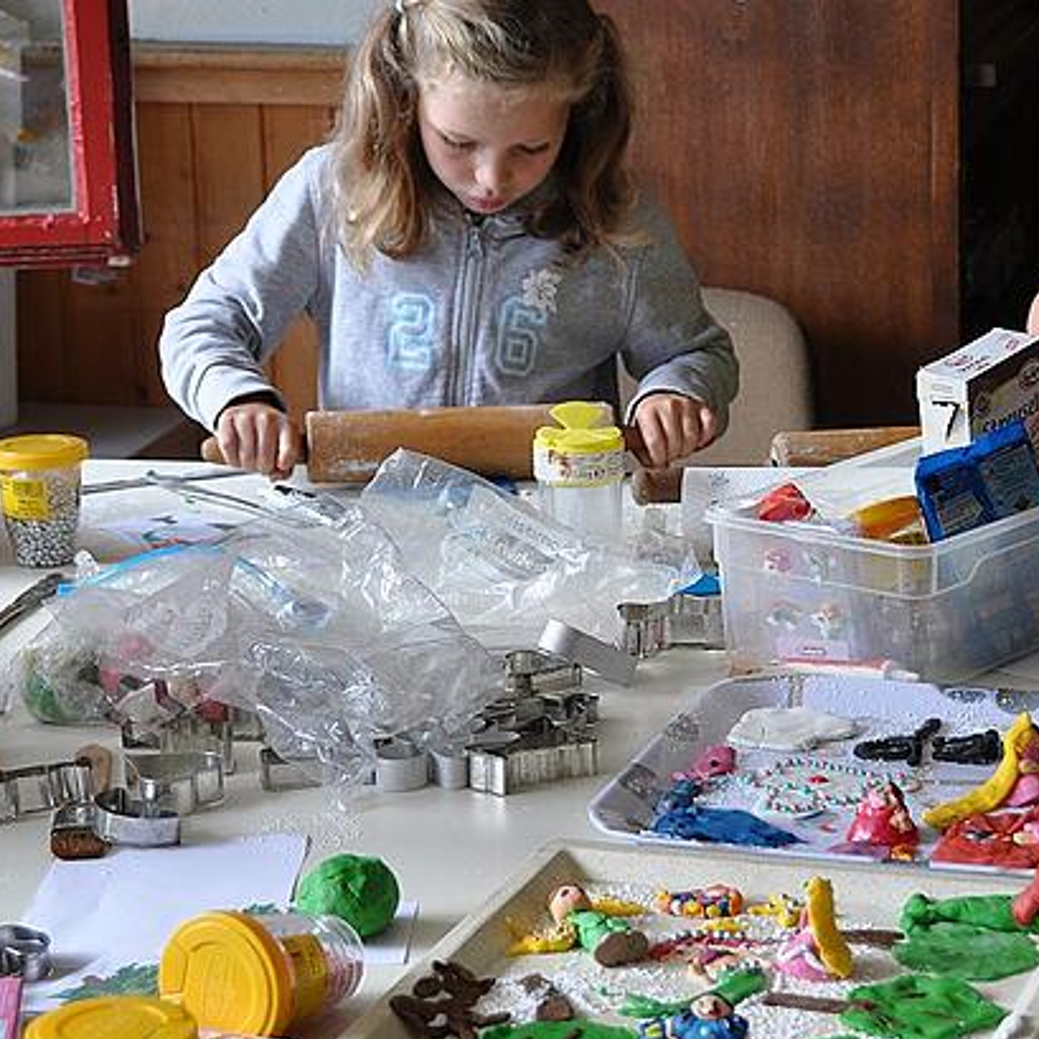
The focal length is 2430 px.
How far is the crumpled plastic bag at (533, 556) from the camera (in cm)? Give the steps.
Opposite edges: (364, 488), (679, 591)
True span ≈ 24.0 cm
Apparent span = √((679 - 364)² + (591 - 488)²) = 331 px
Distance = focal length · true span / apparent span = 2430 · 24.0 / 331 = 176.2 cm
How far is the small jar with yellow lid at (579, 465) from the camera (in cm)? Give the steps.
Opposite edges: (587, 402), (587, 541)
True span ≈ 10.7 cm
Apparent span = 541 - 402 = 139 px
Distance = focal length · true span / apparent span = 2430 · 10.7 / 139 = 187.1 cm
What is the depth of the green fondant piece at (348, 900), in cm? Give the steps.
Opposite edges: (299, 876), (394, 922)
True span ≈ 5.5 cm
Apparent span = √((394 - 299)² + (922 - 876)²) = 106 px
Distance = focal length · true span / apparent span = 2430 · 5.5 / 106 = 126.1 cm
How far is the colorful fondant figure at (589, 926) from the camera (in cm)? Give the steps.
Opposite edges: (518, 937), (648, 955)
True span ≈ 6.8 cm
Apparent span = √((648 - 518)² + (955 - 937)²) = 131 px
Distance = focal length · true span / apparent span = 2430 · 6.8 / 131 = 126.1 cm
